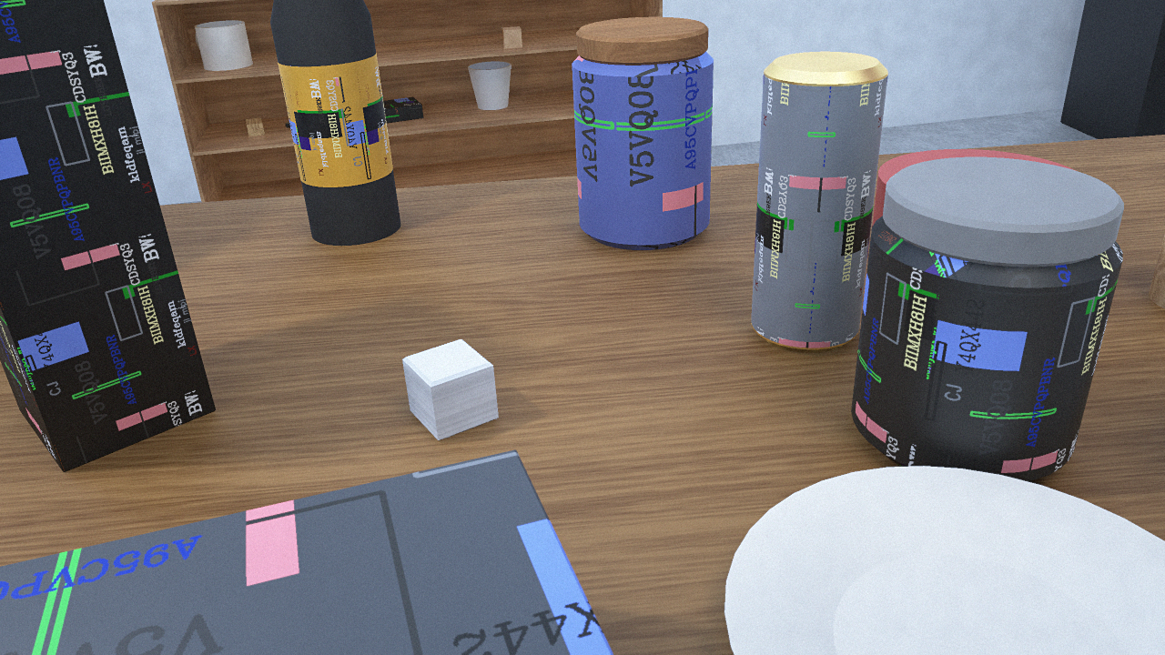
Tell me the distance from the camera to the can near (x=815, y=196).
Looks like 39 centimeters.
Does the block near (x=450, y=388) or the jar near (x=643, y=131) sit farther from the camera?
The jar is the more distant one.
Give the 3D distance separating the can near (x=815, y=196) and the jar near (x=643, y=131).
15 centimeters
